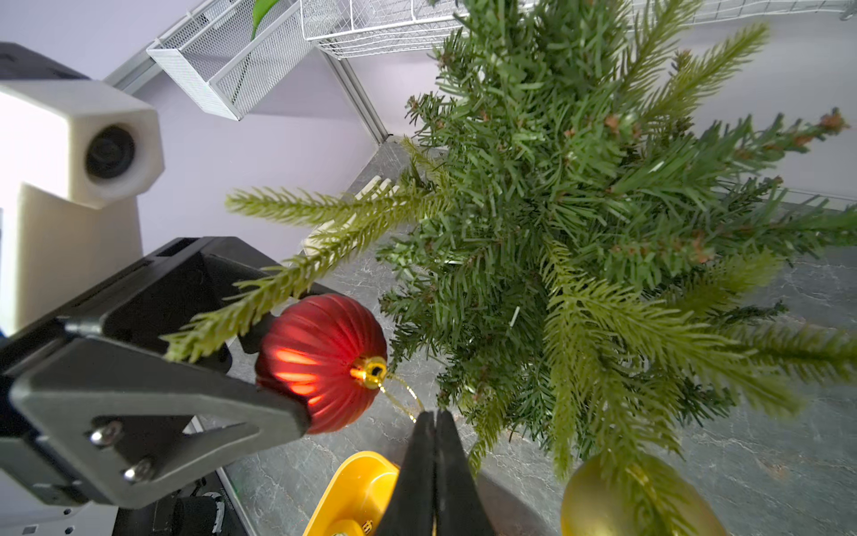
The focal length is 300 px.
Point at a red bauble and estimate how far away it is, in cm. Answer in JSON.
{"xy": [326, 333], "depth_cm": 11.9}
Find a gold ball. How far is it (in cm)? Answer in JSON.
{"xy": [593, 514], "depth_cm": 11.6}
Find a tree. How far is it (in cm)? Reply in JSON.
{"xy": [590, 244], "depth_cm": 14.9}
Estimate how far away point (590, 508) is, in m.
0.12
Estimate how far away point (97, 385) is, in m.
0.10
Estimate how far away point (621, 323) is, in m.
0.13
